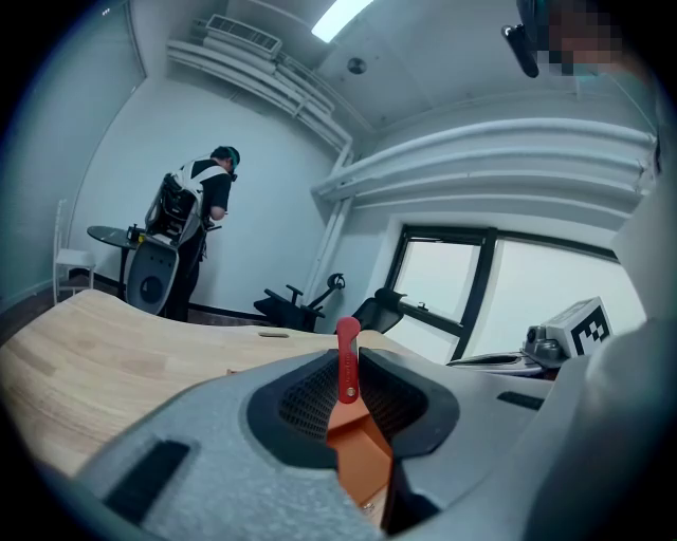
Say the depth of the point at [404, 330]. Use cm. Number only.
148.8

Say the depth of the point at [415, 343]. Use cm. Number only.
137.2

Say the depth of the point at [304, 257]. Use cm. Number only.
227.2

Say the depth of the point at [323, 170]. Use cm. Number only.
216.7

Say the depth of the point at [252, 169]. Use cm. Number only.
161.3

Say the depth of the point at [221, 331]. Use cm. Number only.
42.5

